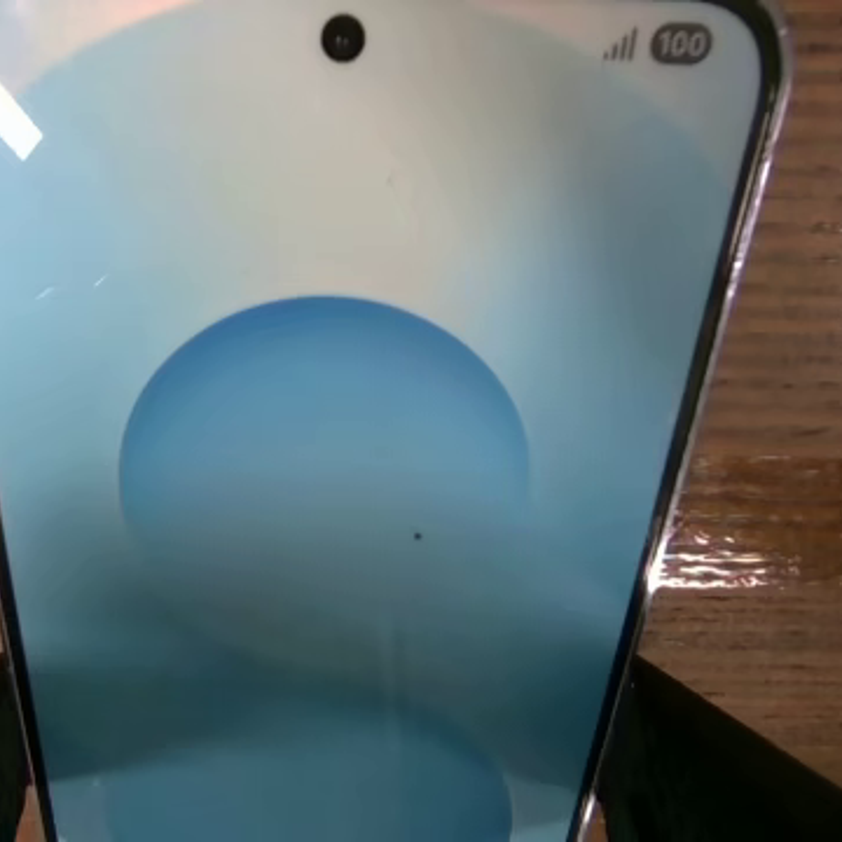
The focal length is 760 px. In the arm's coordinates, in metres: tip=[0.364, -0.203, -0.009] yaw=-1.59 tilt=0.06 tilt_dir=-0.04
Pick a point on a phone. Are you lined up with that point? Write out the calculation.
Phone: at (340, 232)
Spot straight below the gripper: (309, 692)
Error right in the image ≈ 0.003 m
Error up in the image ≈ 0.057 m
Image right, in the arm's axes = (cos(yaw), sin(yaw)) = (cos(-1.59), sin(-1.59)) = (-0.019, -1.000)
Image up, in the arm's axes = (-sin(yaw), cos(yaw)) = (1.000, -0.019)
Move = error right × image right + error up × image up = 0.003 × (-0.019, -1.000) + 0.057 × (1.000, -0.019) = (0.057, -0.004) m
Target = tip + move = (0.364, -0.203) + (0.057, -0.004) = (0.421, -0.207) m
Length of the move = √(0.057² + (-0.004)²) = 0.057 m
Lined up (within 0.02 m)? 0.057 ≥ 0.02, so no
